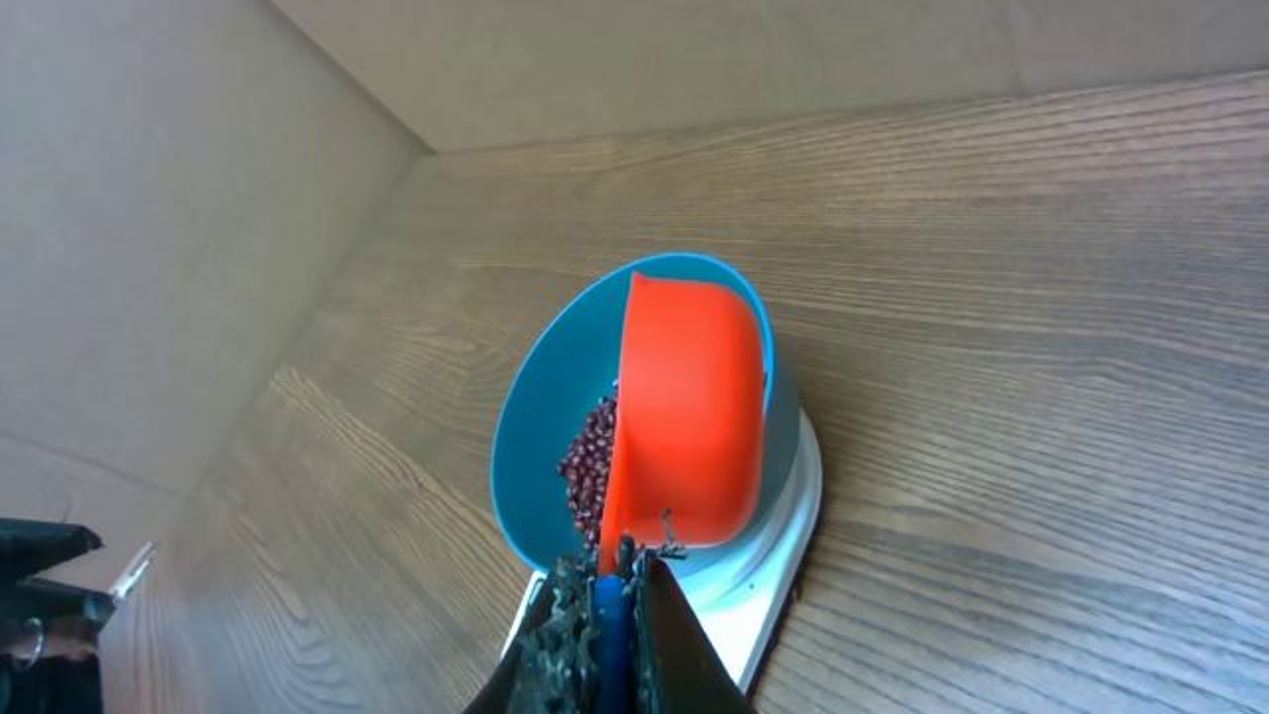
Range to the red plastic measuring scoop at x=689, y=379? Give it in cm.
About 12.6 centimeters.
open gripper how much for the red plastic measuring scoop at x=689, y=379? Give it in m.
About 0.030 meters.
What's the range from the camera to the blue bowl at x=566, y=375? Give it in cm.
About 37.8 centimeters.
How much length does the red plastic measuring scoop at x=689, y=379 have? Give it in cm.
About 5.5 centimeters.
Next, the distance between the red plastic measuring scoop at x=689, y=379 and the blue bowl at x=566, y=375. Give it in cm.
About 25.7 centimeters.
